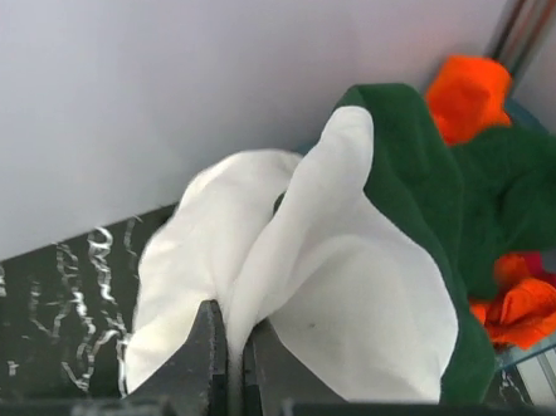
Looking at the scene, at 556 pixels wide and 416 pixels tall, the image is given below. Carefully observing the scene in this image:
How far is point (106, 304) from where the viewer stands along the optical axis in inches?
21.02

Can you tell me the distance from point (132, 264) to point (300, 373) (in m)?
0.490

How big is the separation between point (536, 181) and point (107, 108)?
34.7 cm

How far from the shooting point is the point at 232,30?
36.1 cm

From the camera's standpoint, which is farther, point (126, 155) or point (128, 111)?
point (126, 155)

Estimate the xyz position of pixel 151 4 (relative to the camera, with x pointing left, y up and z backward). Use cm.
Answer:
(8.1, 12.9, -31.9)

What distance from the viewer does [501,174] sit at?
16.20 inches

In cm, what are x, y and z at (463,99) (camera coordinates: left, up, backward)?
(-16.1, 9.4, -45.0)

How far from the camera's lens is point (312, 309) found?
12.9 cm

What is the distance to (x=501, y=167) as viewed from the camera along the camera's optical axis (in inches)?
16.20

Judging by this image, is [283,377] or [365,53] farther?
[365,53]

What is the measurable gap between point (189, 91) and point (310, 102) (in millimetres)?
122

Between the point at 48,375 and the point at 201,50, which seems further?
the point at 48,375

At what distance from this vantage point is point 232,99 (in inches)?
17.04

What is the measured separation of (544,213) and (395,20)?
0.194 m

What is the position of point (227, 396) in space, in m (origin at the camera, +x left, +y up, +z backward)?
(0.009, -0.032, -0.082)

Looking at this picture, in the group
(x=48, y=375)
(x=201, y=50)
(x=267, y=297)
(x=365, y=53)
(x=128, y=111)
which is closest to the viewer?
(x=267, y=297)

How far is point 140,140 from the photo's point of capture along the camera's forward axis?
0.443 metres

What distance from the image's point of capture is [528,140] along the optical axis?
1.347 ft

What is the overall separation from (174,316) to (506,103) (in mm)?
438

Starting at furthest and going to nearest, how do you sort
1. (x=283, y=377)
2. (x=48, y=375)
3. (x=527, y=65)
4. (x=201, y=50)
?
(x=48, y=375), (x=527, y=65), (x=201, y=50), (x=283, y=377)

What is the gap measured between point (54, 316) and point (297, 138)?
336mm

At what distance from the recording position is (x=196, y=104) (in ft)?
1.389
